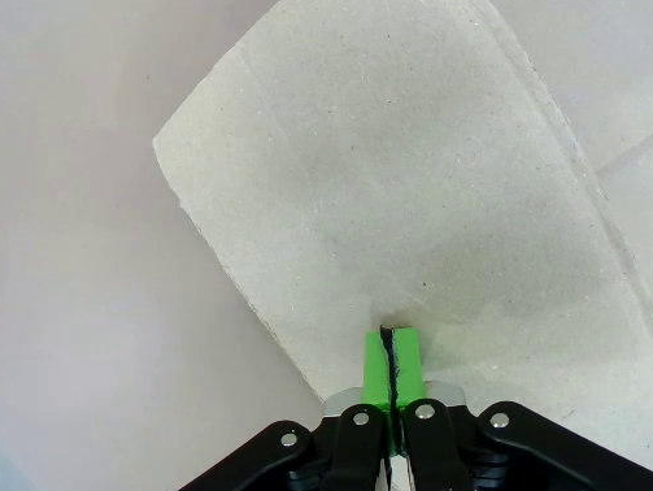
What's the distance from my viewpoint to the surface at x=33, y=430 (centimetres)? Digits only.
31
How much distance lies between the surface at x=91, y=96 and the surface at x=558, y=270, point to point (centimetres)? Digits only.
24
How far off is the surface at x=273, y=213 from whoever took this picture (centimetres)? Digits only.
16
Give me the range from the camera to the surface at x=91, y=96. Report lengths in centimetres. Digits only.
23
Looking at this photo, what's the depth of the surface at x=558, y=270 (centimetres)? Digits only.
12
